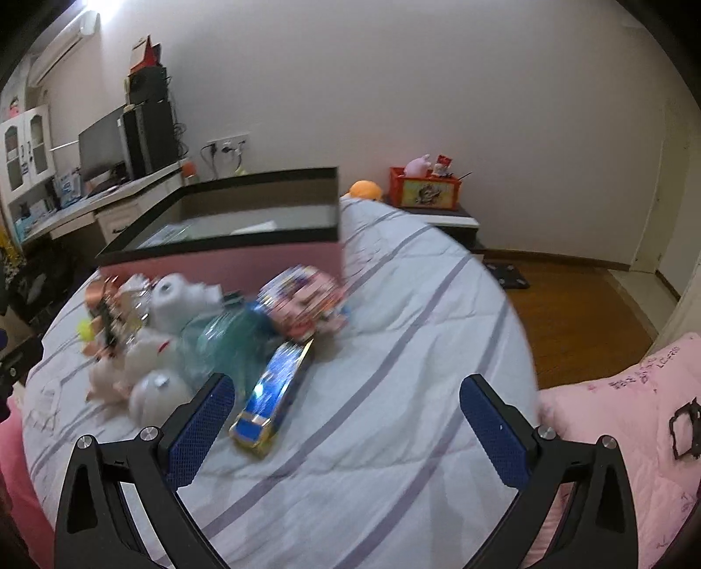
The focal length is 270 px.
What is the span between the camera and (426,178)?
111.4 cm

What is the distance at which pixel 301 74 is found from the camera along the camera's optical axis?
951 millimetres

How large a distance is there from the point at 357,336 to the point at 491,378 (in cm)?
9.8

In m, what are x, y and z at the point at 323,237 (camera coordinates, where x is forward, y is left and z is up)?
(0.206, 0.017, 0.048)

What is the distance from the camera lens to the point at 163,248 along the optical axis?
203 millimetres

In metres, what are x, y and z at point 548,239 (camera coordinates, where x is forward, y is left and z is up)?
(1.523, -1.484, 0.440)

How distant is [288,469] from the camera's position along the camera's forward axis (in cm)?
11.7

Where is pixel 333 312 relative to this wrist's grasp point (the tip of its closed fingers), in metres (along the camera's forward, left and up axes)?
(0.047, 0.009, 0.029)

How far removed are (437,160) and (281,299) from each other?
139.3 cm

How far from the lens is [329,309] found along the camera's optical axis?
0.176m

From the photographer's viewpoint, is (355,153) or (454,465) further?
(355,153)

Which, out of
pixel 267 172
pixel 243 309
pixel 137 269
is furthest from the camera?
pixel 267 172

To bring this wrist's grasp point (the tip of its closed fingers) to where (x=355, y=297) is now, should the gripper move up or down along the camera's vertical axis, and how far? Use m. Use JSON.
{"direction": "up", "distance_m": 0.038}

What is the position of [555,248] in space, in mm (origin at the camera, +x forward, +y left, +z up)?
(1564, -1598, 392)

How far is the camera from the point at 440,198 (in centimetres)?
117.2

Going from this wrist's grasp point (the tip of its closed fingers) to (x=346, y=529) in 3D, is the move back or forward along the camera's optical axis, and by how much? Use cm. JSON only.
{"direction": "back", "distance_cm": 3.9}

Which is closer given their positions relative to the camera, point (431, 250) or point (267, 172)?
point (431, 250)

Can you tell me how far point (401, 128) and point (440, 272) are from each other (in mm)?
1245

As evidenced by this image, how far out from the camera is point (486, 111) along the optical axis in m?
1.041

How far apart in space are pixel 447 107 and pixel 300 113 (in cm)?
74.8

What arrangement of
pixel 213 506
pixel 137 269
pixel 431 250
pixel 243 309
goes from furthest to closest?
pixel 431 250, pixel 137 269, pixel 243 309, pixel 213 506

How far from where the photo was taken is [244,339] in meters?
0.149

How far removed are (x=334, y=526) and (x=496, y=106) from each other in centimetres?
169.2

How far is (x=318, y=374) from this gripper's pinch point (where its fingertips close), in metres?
0.041

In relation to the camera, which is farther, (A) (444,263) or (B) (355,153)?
(B) (355,153)

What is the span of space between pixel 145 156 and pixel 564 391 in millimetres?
1590

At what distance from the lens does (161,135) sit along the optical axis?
899 mm
